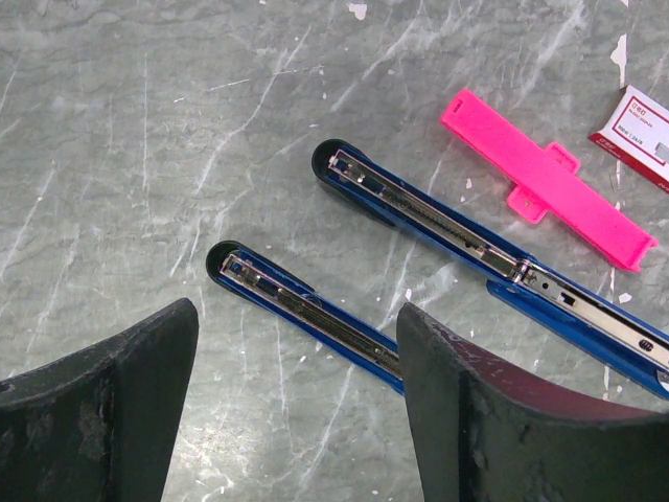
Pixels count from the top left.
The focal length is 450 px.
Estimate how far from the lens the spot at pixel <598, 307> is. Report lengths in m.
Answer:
around 0.277 m
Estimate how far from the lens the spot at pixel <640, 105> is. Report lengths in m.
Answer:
around 0.297 m
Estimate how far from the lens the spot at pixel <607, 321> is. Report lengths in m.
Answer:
around 0.278 m
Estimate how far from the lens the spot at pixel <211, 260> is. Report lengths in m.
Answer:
around 0.263 m
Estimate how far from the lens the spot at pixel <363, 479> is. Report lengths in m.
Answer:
around 0.291 m
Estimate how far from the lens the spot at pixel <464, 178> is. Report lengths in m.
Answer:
around 0.300 m
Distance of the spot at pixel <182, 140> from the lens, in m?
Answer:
around 0.289 m
